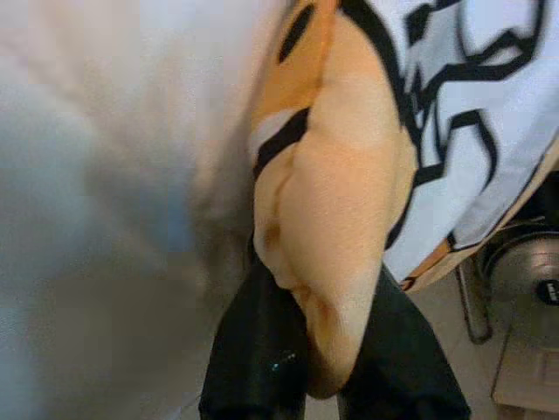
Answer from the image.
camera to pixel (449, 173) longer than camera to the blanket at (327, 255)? Yes.
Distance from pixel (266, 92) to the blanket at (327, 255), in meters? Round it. 0.04 meters.
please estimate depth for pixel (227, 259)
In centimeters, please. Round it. 10 centimeters.
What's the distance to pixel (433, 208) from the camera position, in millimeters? 120 millimeters.
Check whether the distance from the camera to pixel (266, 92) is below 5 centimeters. No.
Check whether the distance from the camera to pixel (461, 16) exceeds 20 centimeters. No.
